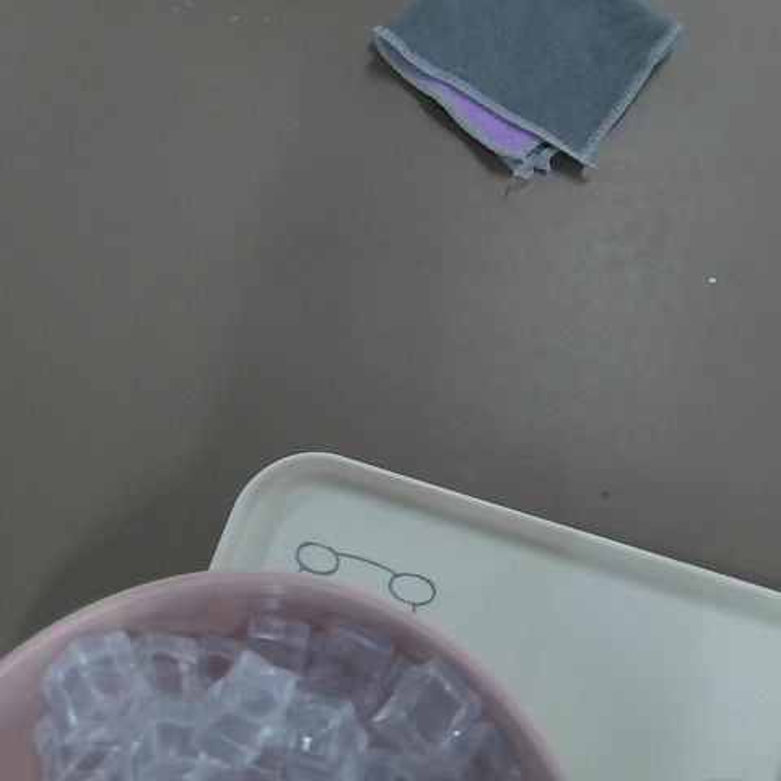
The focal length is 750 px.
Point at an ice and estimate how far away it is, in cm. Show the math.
Position in the image: (428, 708)
Opposite edges: (397, 686), (460, 732)
Size in pixels = √((460 − 397)² + (732 − 686)²) = 78 px
True size ≈ 2.3 cm
Depth = focal length × true size / size in pixels = 750 × 2.3 / 78 = 22.1 cm
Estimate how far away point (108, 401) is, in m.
0.34
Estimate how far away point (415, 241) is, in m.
0.37
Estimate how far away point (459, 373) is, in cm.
34.9
